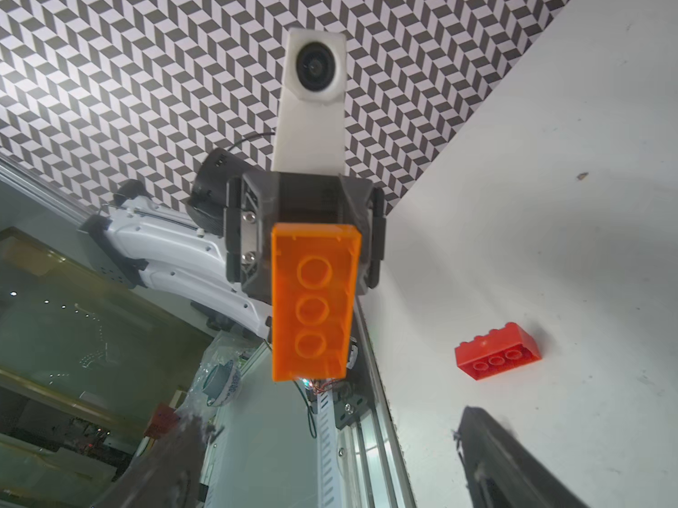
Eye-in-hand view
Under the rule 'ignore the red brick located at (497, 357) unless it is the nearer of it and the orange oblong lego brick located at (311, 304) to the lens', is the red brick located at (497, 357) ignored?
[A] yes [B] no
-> [A] yes
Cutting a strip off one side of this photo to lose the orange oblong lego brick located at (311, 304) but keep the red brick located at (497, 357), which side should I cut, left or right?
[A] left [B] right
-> [A] left
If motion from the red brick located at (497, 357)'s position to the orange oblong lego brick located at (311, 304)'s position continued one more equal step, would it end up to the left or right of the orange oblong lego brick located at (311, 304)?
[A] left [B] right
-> [A] left
